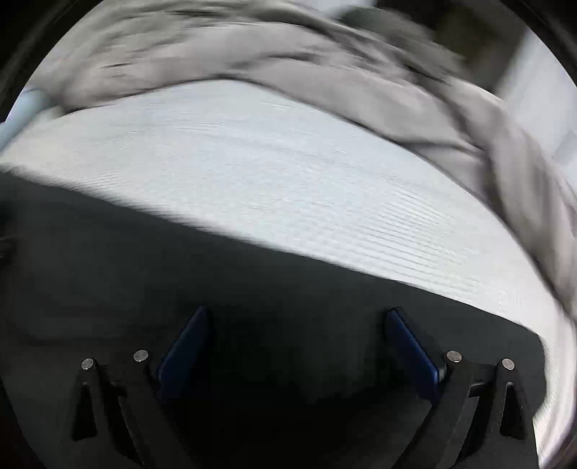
Calculate the distance from the spot at pixel (453,110) to the spot at pixel (417,138). Use cm. Approx. 11.2 cm.
Calculate the distance from the spot at pixel (302,91) to the spot at pixel (386,62). Use cm. Approx. 19.4 cm.
Calculate the distance from the spot at pixel (449,138) to the spot at pixel (323,84). Use cm. Approx. 24.4 cm.
Give the depth of the spot at pixel (417,138) relative to the camera. Use cm. Approx. 30.6 cm.
